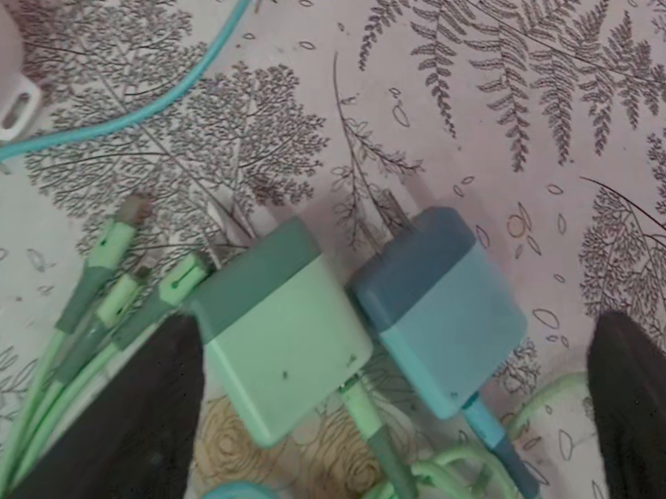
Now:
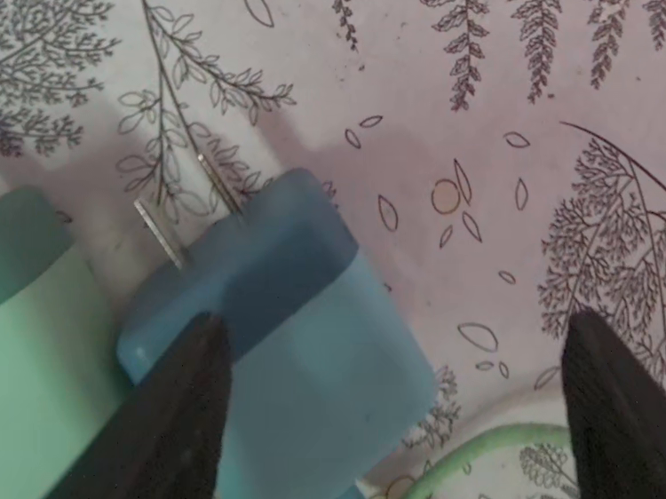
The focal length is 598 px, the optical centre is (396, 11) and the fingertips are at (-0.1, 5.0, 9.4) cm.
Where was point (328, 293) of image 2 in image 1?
[463, 264]
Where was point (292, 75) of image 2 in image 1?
[421, 154]
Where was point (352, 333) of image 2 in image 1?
[477, 288]
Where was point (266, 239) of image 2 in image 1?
[420, 241]
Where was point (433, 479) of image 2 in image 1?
[527, 412]
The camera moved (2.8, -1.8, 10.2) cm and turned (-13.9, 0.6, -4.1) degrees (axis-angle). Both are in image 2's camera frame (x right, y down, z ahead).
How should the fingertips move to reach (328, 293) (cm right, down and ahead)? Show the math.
Same point in image 1: (463, 264)
Lens distortion: small
Without the rotation = (463, 264) rotated by (13.9, -0.6, 4.1) degrees = (440, 110)
Shift in y = 110 - 293 = -183 px
Pixels from centre = 110 - 11 = 99 px
Depth = (focal length × move down - pixels from centre × move ahead) / shift = (598 × (-1.8) - 99 × 10.2) / (-183) = (-1076.4 - 1009.8) / (-183) = -2086.2 / (-183) = 11.4 cm
Right of the camera ≈ -1.3 cm
Down from the camera ≈ 5.0 cm
From the fingertips = (right, down, depth) - fingertips = (-1.3, 5.0, 11.4) - (-0.1, 5.0, 9.4) = (-1.2, 0.0, 2.0) cm
Would closing now pinch that exact spot? no
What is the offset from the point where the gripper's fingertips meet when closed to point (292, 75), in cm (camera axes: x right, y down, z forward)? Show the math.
Same point in image 1: (421, 154)
Lens distortion: small
Without the rotation = (421, 154) rotated by (13.9, -0.6, 4.1) degrees = (409, 8)
Shift in x = 409 - 292 = 117 px
Pixels from centre = 409 - 396 = 13 px
Depth = (focal length × move right - pixels from centre × move ahead) / shift = (598 × 2.8 - 13 × 10.2) / 117 = (1674.4 - 132.6) / 117 = 1541.8 / 117 = 13.2 cm
Right of the camera = (x - centre x) × depth / focal length = (292 - 396) × 13.2 / 598 = -2.3 cm
Down from the camera = (y - centre y) × depth / focal length = (75 - 11) × 13.2 / 598 = 1.4 cm
From the fingertips = (right, down, depth) - fingertips = (-2.3, 1.4, 13.2) - (-0.1, 5.0, 9.4) = (-2.2, -3.6, 3.8) cm
Would closing now pinch that exact spot? no
